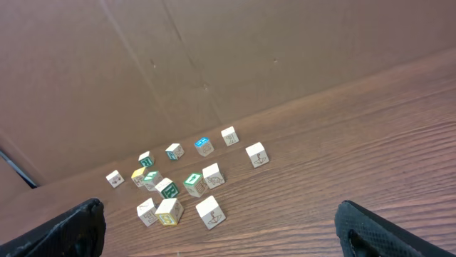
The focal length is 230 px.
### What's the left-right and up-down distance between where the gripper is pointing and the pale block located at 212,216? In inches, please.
0.8 inches to the left and 7.2 inches down.

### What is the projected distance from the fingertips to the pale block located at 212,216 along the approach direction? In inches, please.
Estimated 7.0 inches.

